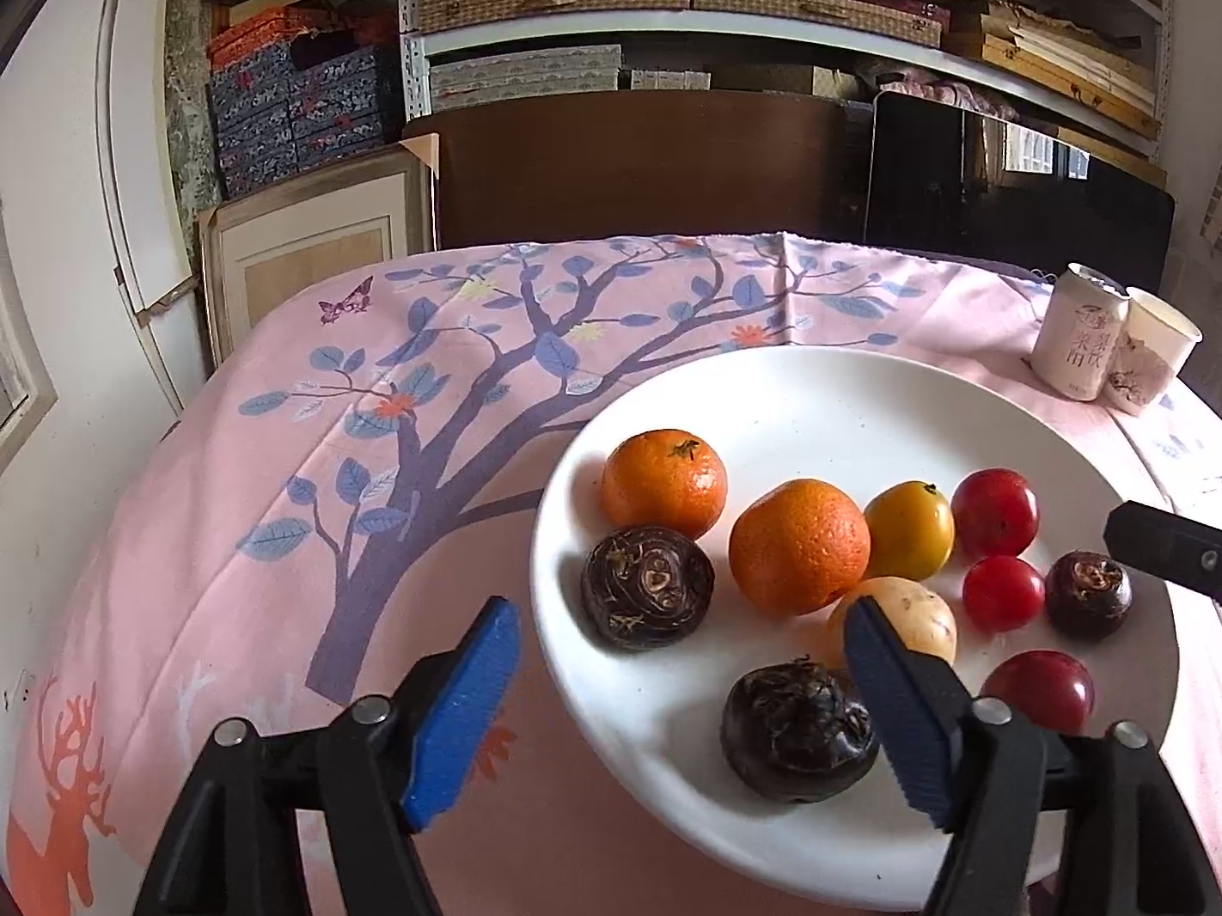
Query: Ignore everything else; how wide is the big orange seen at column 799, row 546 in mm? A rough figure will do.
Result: 45
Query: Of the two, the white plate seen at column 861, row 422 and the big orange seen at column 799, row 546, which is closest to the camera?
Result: big orange
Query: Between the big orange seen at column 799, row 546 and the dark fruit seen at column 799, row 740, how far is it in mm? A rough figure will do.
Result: 57
